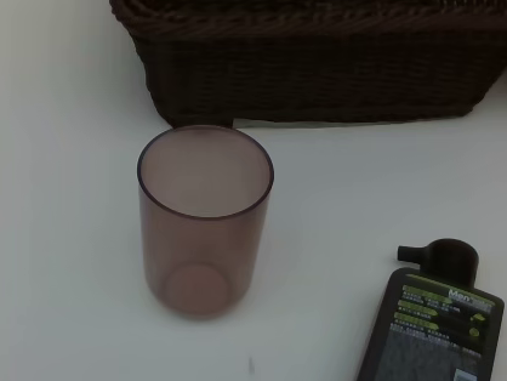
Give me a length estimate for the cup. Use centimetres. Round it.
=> 11cm
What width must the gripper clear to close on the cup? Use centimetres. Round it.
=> 6cm
